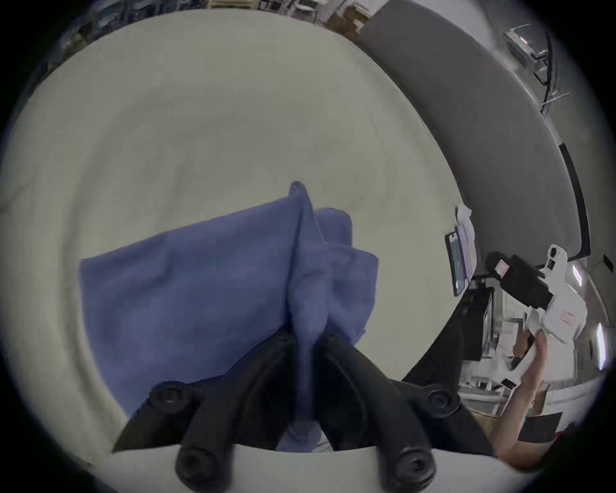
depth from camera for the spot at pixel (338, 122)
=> About 260 millimetres from the camera.
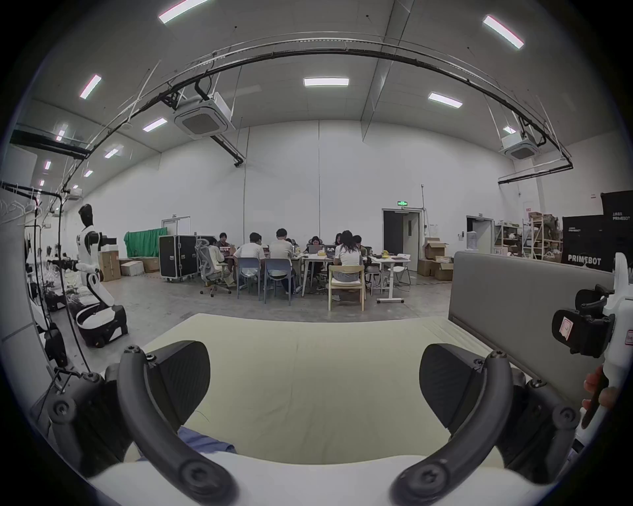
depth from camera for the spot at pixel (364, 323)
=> About 1245 millimetres from the camera.
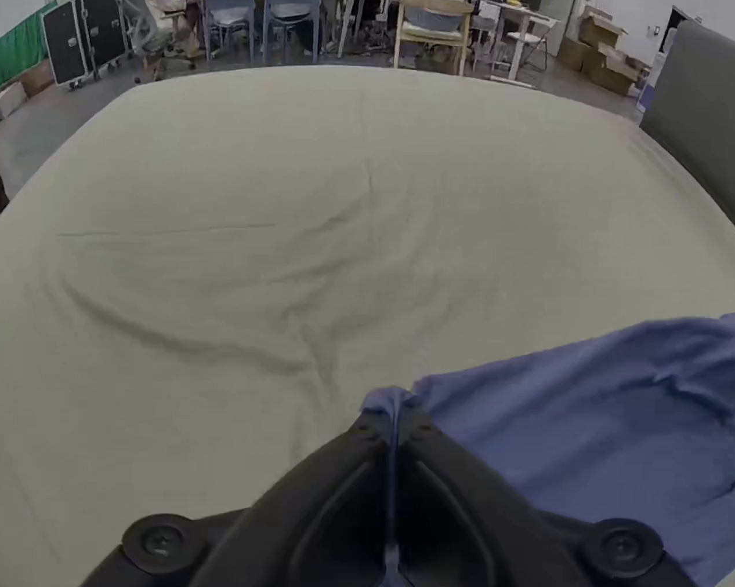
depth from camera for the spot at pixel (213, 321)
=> About 336 millimetres from the camera.
